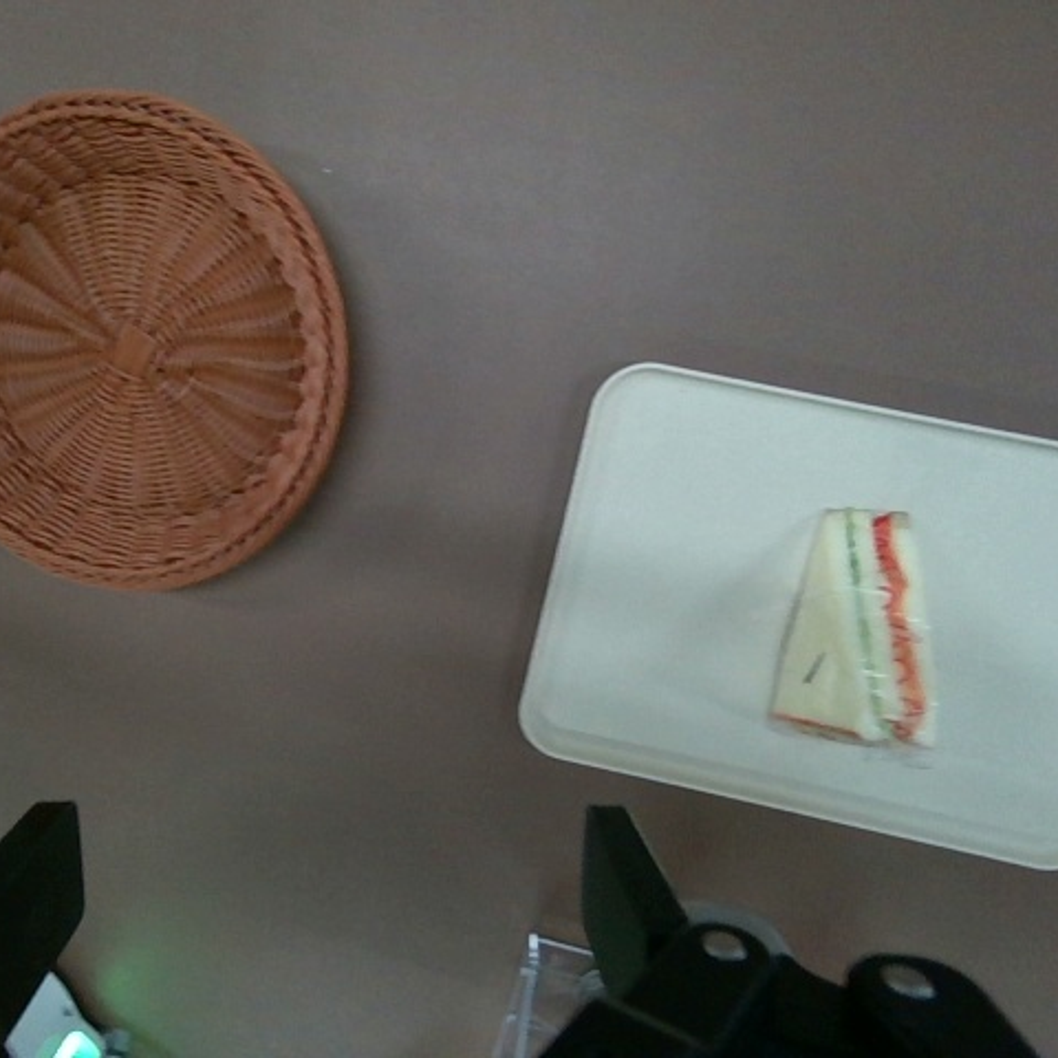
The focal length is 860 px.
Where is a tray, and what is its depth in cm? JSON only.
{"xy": [708, 474], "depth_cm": 53.1}
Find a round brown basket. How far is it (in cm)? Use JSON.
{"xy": [120, 336], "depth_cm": 55.1}
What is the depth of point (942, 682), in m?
0.540
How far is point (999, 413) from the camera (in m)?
0.501
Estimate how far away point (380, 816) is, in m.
0.620
